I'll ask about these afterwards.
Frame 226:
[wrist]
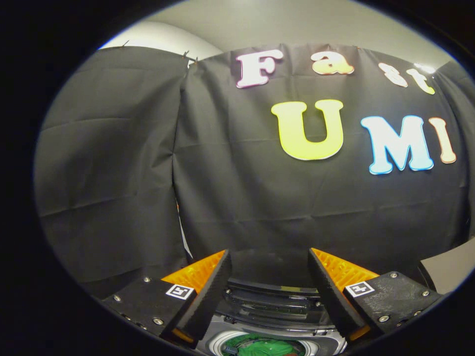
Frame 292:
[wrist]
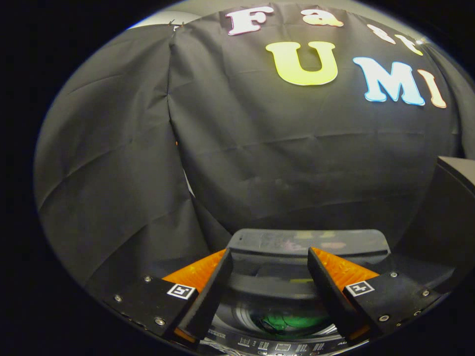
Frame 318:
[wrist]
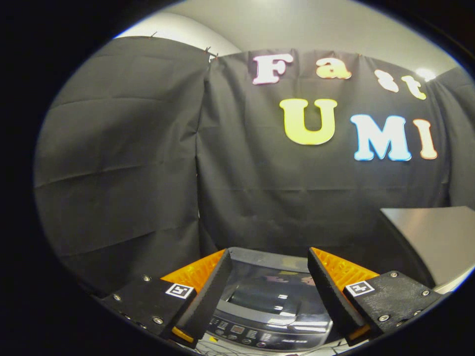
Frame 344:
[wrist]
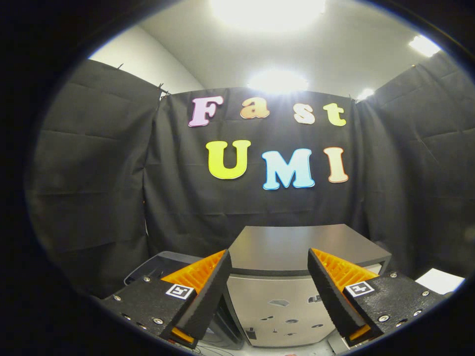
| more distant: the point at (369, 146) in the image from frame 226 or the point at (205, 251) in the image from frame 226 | the point at (205, 251) in the image from frame 226 |
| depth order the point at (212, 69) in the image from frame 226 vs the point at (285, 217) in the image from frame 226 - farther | the point at (212, 69) in the image from frame 226 |
